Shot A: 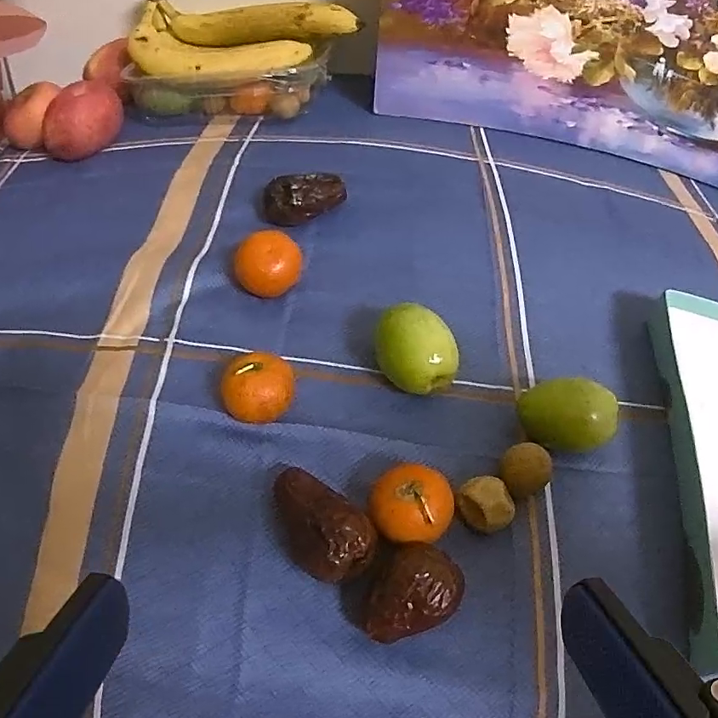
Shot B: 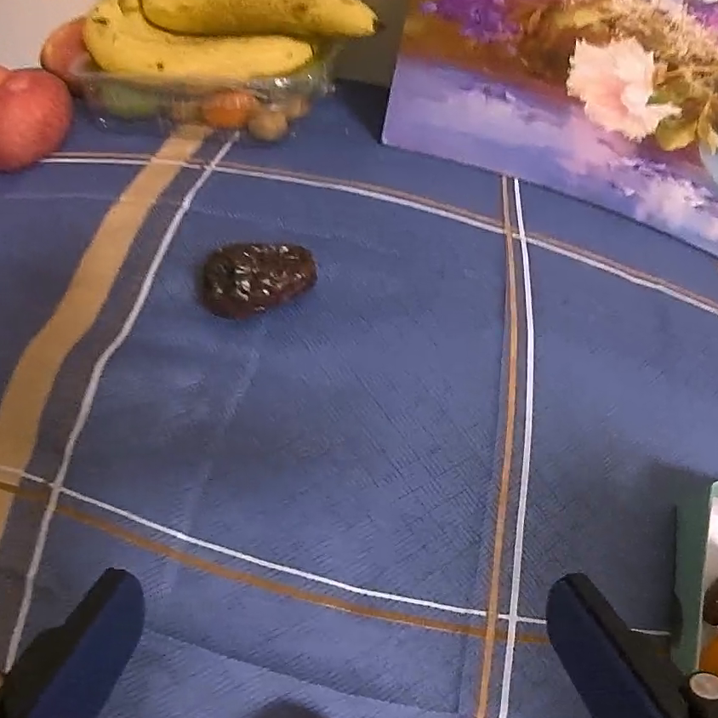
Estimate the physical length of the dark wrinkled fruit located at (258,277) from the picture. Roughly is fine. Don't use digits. Six centimetres.
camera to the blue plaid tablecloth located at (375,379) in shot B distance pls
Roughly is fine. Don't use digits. Twenty-four centimetres.
